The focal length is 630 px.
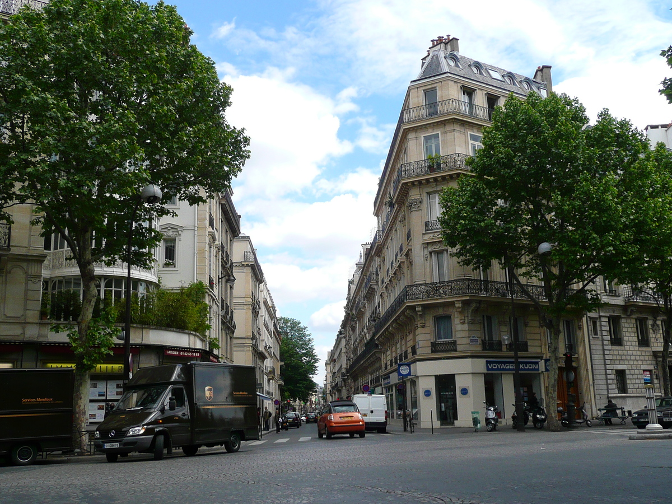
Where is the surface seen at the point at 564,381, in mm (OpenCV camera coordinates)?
(12899, 7326, 35616)

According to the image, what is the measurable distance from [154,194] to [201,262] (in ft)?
50.4

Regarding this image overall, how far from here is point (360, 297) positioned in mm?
70730

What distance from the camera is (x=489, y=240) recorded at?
91.4ft

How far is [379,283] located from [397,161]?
14235 millimetres

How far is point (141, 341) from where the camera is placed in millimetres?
27099

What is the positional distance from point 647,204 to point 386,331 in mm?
21397

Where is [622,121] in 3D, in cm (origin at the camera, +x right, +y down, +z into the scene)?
(1327, -606, 2917)

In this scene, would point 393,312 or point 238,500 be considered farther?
point 393,312

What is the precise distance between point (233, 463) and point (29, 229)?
1632 cm

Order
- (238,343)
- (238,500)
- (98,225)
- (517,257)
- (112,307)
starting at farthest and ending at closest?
(238,343)
(517,257)
(112,307)
(98,225)
(238,500)

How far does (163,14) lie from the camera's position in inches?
790

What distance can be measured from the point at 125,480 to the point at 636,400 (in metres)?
35.3

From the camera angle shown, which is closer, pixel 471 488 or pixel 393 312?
pixel 471 488

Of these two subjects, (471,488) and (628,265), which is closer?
(471,488)

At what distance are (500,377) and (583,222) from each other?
1089 cm

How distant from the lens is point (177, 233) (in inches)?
1286

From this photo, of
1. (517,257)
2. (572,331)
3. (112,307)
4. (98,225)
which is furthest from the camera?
(572,331)

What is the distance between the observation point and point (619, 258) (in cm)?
2524

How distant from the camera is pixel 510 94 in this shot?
29404 mm

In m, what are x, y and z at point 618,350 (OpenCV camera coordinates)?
(17.00, 5.91, 37.90)

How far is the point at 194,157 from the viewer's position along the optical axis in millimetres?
20600

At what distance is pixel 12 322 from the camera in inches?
955
